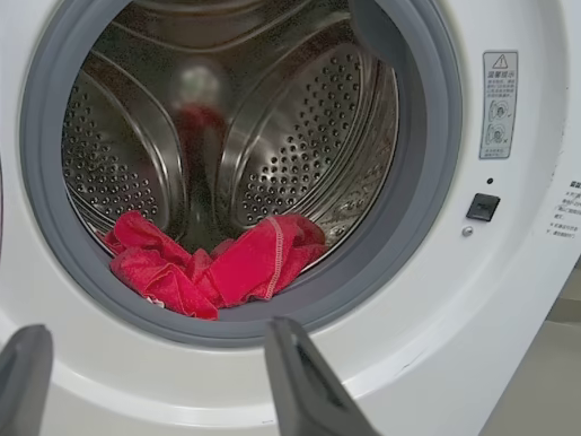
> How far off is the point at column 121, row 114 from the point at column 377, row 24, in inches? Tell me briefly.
Approximately 13.8 inches.
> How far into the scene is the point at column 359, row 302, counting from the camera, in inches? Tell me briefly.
18.6 inches from the camera.
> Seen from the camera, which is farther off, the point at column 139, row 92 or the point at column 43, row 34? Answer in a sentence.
The point at column 139, row 92, it's more distant.
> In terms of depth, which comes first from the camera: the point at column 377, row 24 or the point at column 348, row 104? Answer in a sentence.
The point at column 377, row 24 is the nearer one.
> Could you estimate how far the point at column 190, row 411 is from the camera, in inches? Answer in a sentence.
The camera is 18.6 inches from the point at column 190, row 411.
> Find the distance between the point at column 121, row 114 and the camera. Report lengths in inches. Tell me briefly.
Roughly 25.8 inches from the viewpoint.
